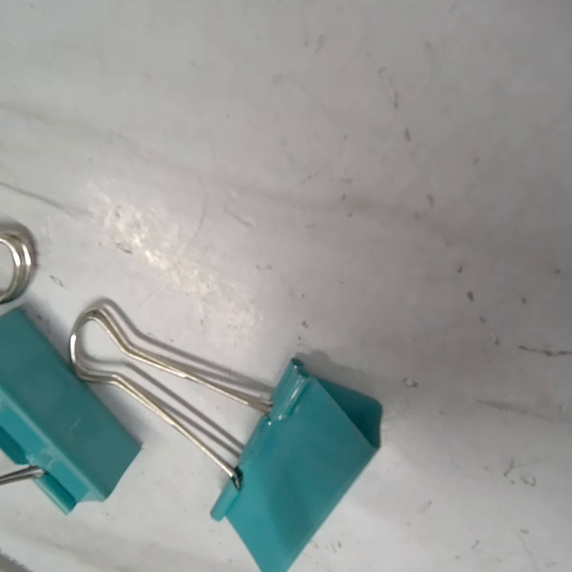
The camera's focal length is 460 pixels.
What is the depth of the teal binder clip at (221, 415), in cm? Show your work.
Real span ≈ 7.8 cm
Endpoints: (84, 311), (337, 502)
Span in the image = √((337 − 84)² + (502 − 311)²) = 317 px
Depth = focal length × real span ÷ span in the image = 460 × 7.8 ÷ 317 = 11.3 cm
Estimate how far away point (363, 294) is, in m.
0.104
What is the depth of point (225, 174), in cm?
9.9
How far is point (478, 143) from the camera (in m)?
0.089
